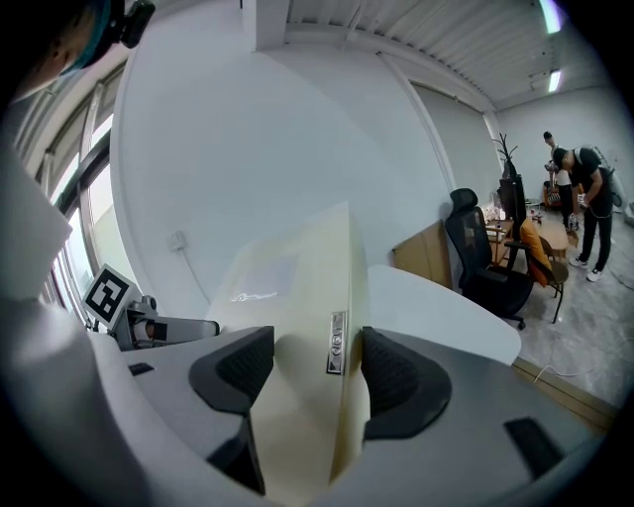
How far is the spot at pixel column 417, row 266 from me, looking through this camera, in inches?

The camera is 35.4 in from the spot at pixel column 417, row 266.

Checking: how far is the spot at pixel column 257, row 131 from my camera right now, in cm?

Around 59.7 cm.

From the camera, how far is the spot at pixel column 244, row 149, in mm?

597 mm or so.

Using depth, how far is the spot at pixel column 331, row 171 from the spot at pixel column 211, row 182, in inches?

I'd say 23.5 in.

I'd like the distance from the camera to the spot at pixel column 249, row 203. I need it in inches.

Roughly 25.2 in from the viewpoint.

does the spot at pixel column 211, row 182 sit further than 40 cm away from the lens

yep

